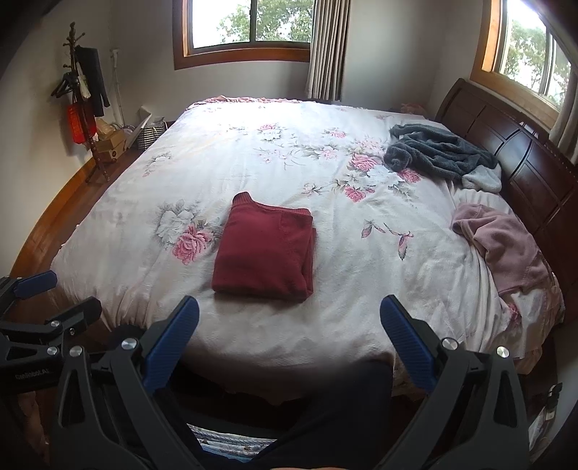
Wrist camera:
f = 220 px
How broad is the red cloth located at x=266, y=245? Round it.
23 cm
